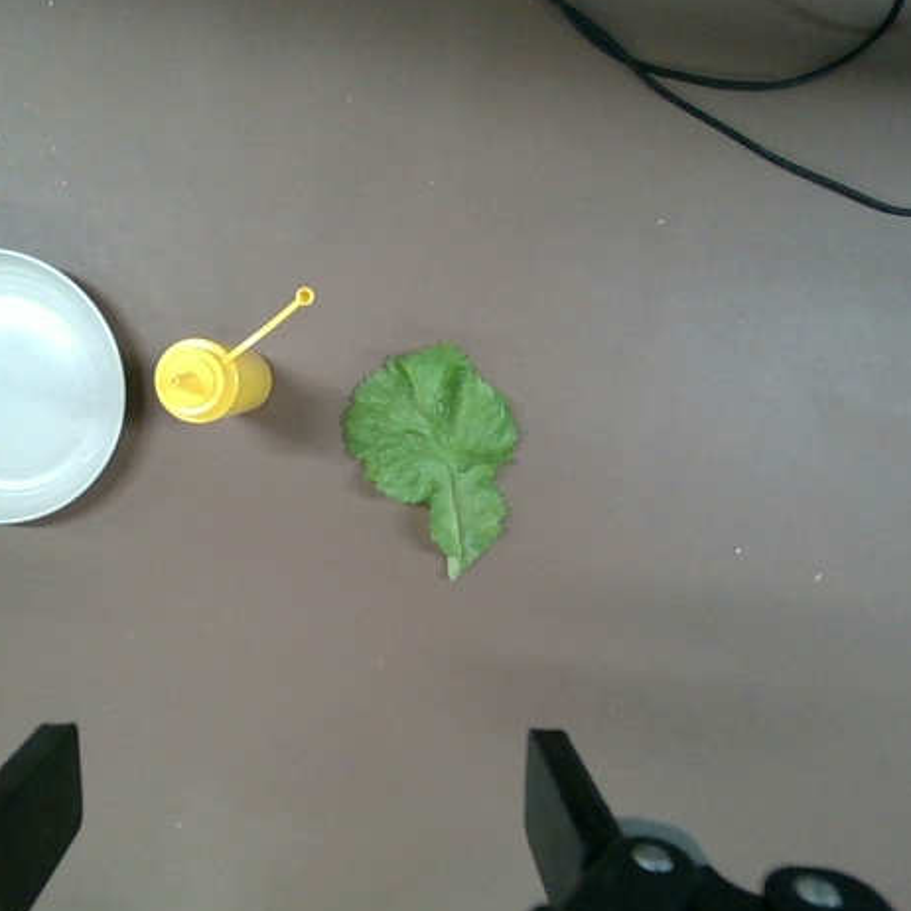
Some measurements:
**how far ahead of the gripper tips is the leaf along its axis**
Around 39.0 centimeters.

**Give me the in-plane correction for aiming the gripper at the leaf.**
Right 6.5 centimeters, then up 4.2 centimeters.

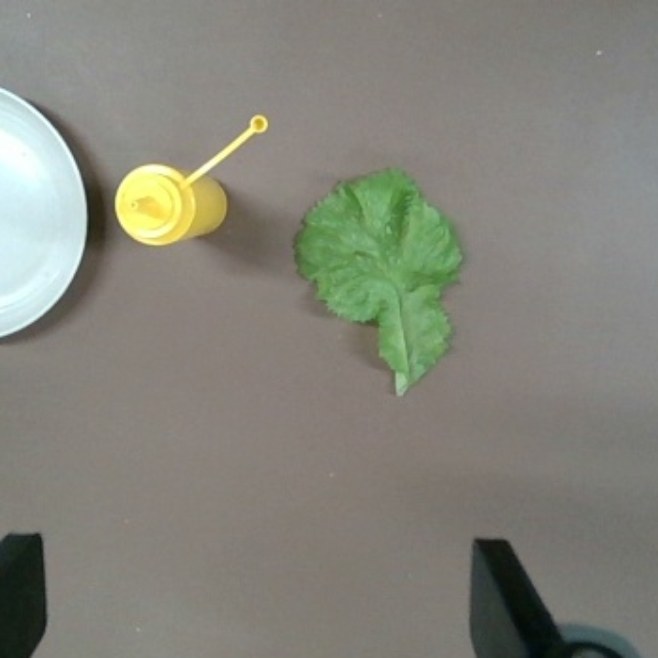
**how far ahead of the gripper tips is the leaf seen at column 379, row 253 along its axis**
Around 39.0 centimeters.

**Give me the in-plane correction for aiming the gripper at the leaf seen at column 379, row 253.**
Right 6.5 centimeters, then up 4.2 centimeters.

